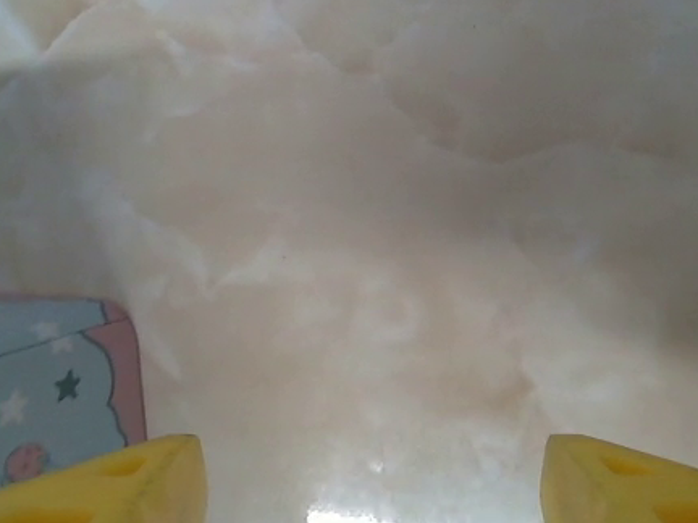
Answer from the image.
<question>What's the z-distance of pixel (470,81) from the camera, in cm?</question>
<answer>11.8 cm.</answer>
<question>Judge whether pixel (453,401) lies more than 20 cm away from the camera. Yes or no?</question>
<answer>No.</answer>
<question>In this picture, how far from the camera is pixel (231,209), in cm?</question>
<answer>14.6 cm.</answer>
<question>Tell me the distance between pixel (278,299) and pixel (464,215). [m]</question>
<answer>0.047 m.</answer>
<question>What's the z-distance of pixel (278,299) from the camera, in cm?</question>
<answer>14.4 cm.</answer>
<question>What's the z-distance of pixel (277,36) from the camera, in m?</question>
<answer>0.134 m.</answer>
